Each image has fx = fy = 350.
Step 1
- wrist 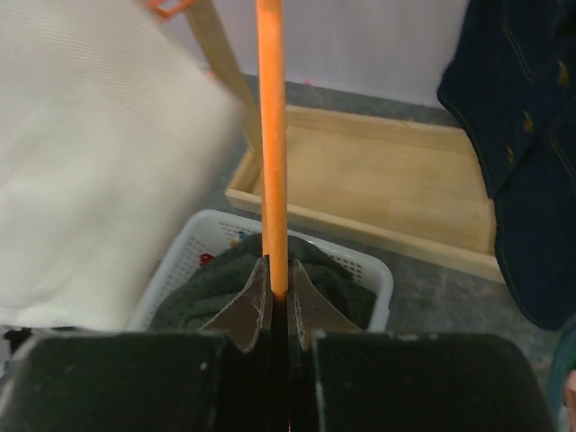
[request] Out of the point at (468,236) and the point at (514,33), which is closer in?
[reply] point at (514,33)
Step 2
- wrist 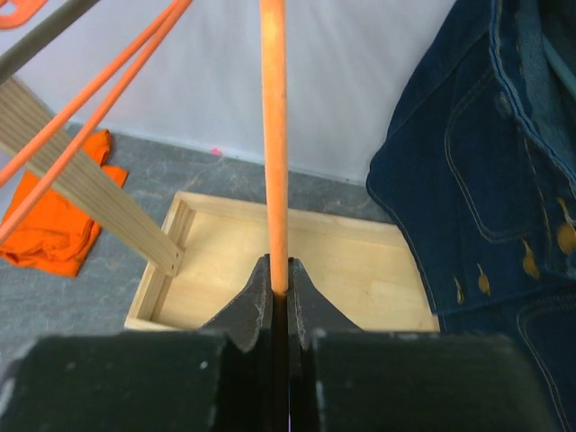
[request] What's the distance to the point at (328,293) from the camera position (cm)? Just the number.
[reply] 56.3
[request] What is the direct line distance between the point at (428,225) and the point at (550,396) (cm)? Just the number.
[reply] 22.2
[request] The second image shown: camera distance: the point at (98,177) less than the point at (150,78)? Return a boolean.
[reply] true
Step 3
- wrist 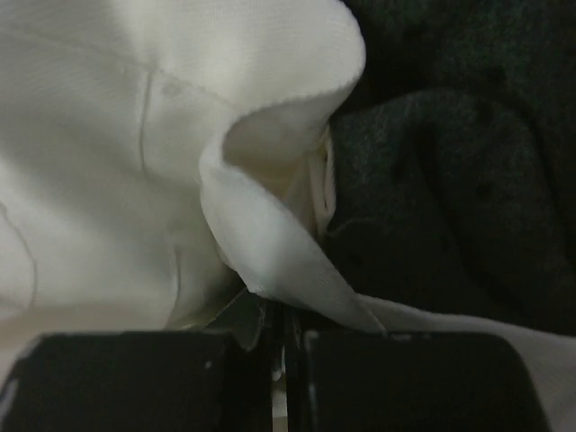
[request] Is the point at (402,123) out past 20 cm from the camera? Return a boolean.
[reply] false
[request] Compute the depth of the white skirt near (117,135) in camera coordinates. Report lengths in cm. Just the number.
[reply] 16.4
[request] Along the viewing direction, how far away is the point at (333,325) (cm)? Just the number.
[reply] 8.0
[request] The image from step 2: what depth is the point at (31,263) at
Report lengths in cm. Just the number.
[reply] 63.0
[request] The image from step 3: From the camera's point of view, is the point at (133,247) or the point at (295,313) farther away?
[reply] point at (133,247)
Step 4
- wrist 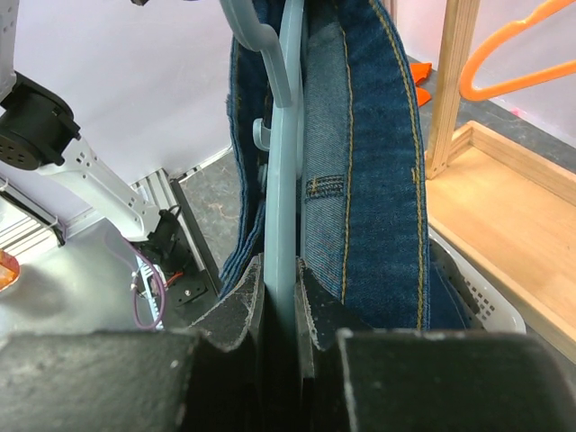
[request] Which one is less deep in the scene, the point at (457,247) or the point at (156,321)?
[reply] point at (457,247)
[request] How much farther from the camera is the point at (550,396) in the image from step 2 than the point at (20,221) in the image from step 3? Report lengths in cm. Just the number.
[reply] 12.0
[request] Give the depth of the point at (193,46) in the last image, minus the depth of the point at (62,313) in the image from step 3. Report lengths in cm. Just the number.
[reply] 60.0
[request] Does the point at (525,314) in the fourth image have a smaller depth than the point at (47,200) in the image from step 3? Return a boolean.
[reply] false
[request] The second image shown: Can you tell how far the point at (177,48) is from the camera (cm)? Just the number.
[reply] 50.0
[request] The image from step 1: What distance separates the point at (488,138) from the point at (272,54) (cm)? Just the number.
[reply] 55.2
